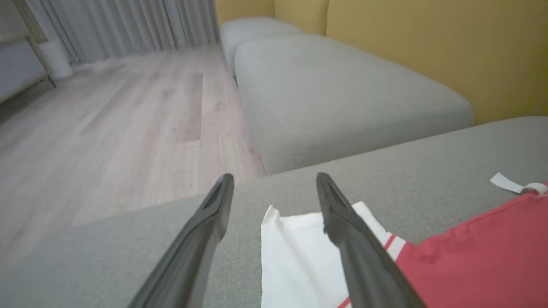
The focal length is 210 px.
Q: Say the depth of the spot at (118,245). In centimeters, please.
A: About 25.0 cm
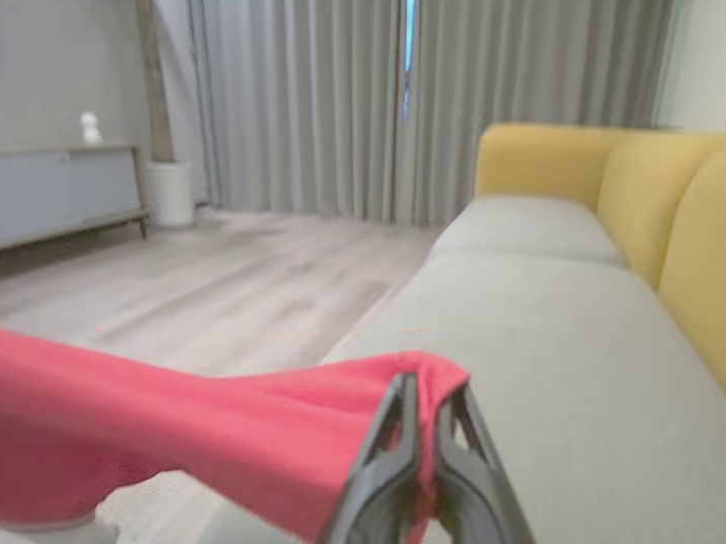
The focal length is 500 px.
Q: Say the depth of the spot at (176,154). In centimeters, please.
A: About 341.6 cm
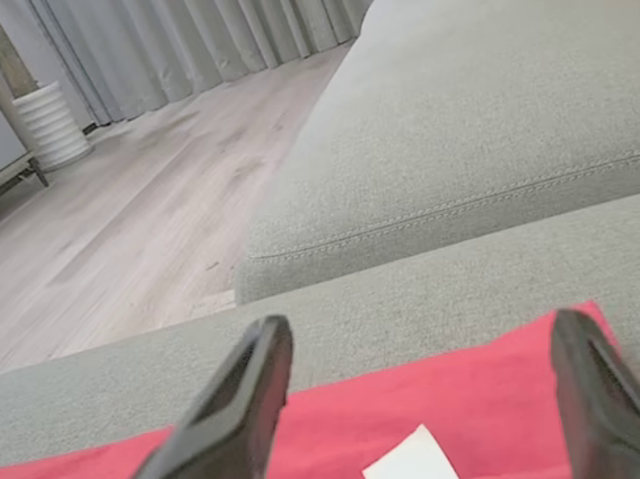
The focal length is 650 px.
Q: Say the depth of the spot at (107,180). In centimeters, please.
A: About 274.2 cm
